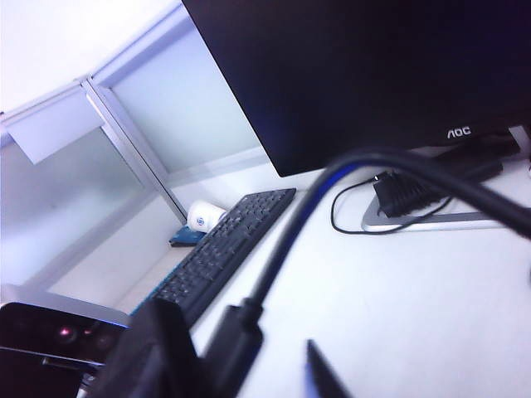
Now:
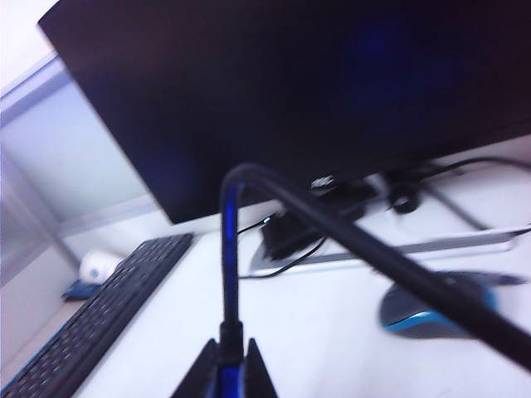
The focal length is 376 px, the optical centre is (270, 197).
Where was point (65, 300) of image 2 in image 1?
[172, 245]
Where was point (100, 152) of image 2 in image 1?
[211, 106]
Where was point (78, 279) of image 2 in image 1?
[185, 226]
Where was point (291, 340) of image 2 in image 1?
[421, 295]
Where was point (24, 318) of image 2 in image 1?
[138, 258]
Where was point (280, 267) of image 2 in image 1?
[399, 224]
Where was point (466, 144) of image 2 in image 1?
out of view
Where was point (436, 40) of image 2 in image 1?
out of view
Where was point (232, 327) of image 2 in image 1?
on the gripper
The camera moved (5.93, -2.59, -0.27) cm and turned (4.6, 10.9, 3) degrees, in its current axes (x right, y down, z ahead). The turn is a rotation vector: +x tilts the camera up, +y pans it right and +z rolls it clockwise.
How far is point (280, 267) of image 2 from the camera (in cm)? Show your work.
In image 1: (399, 224)
Lens distortion: small
Without the rotation = (399, 224) rotated by (-4.6, -10.9, -3) degrees = (326, 248)
Shift in x = 326 - 280 = 46 px
Pixels from centre = 326 - 270 = 56 px
Depth = (focal length × move right - pixels from centre × move ahead) / shift = (376 × 5.93 - 56 × (-0.27)) / 46 = (2229.68 - (-15.12)) / 46 = 2244.8 / 46 = 48.8 cm
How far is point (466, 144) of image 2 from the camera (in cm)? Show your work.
In image 1: out of view, so can't triangulate
Depth ≈ 37.0 cm
